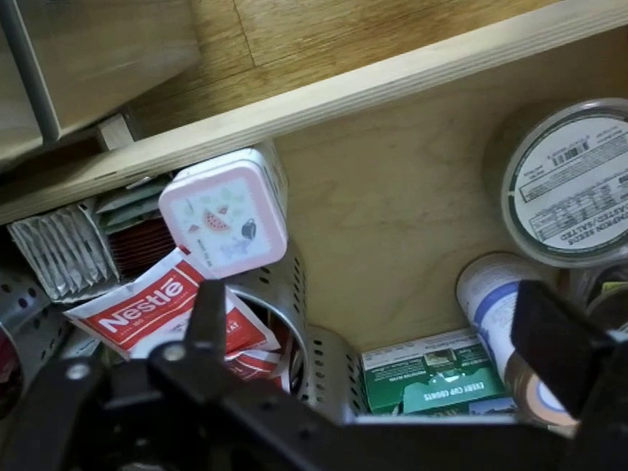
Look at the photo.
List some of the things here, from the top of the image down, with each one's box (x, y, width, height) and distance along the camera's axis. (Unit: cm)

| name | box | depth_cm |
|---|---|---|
| white cylindrical container | [159, 141, 129, 136] | 31.7 |
| perforated metal utensil holder | [225, 241, 85, 134] | 36.2 |
| red Nestle packet | [65, 249, 214, 110] | 31.9 |
| white cylindrical container | [456, 252, 119, 174] | 41.7 |
| perforated metal utensil holder | [301, 325, 67, 99] | 41.8 |
| green tea box | [361, 329, 154, 87] | 43.3 |

